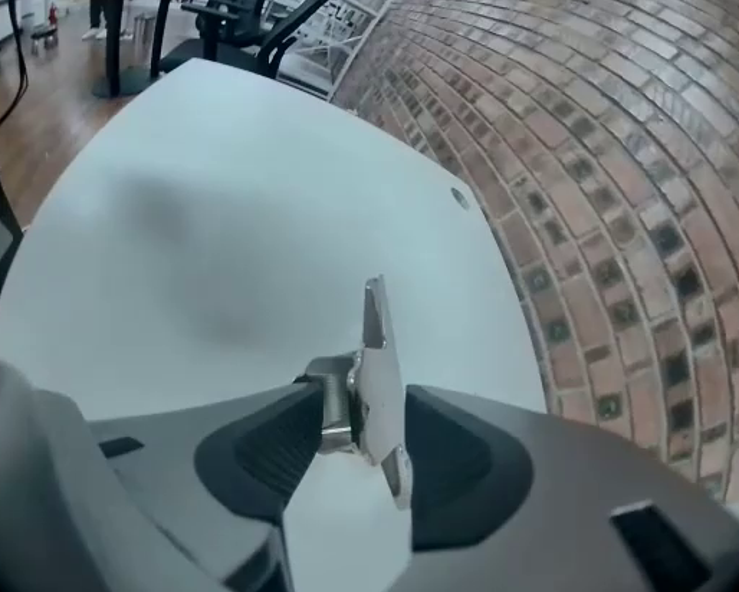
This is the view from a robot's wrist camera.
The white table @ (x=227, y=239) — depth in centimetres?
13.3
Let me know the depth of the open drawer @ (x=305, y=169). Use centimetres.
Not in this picture
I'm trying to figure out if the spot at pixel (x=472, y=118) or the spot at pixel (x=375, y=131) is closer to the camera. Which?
spot at pixel (x=375, y=131)
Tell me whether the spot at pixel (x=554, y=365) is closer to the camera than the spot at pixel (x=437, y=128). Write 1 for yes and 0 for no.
1
